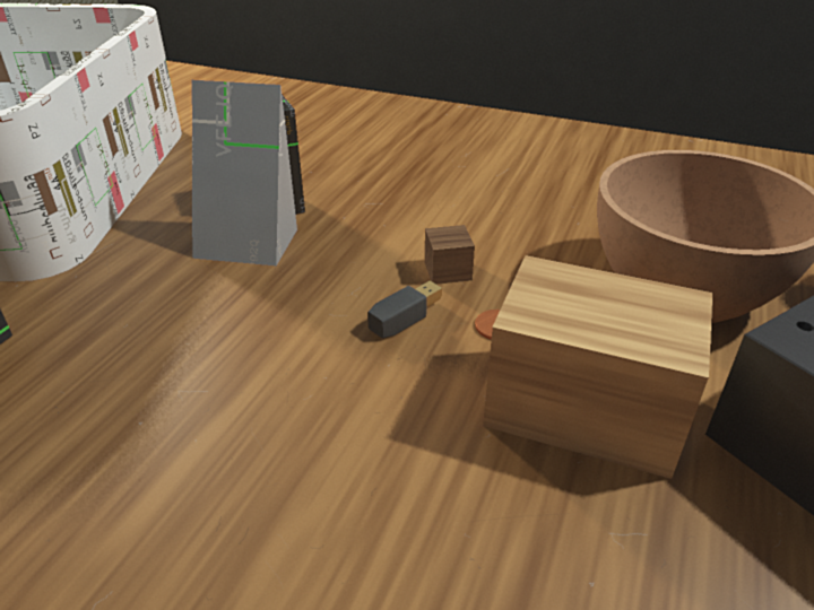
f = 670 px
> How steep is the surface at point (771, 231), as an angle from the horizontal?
70°
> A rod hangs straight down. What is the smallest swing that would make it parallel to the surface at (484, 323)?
89°
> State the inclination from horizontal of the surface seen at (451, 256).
90°
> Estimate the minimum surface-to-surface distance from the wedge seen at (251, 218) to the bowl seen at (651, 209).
6.0 inches
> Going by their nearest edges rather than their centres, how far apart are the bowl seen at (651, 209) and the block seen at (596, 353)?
0.9 inches
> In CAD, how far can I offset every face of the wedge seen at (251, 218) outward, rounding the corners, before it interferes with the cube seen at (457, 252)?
2.9 inches
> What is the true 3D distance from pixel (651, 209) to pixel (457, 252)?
4.1 inches
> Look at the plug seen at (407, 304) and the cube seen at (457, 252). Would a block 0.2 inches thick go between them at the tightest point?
yep
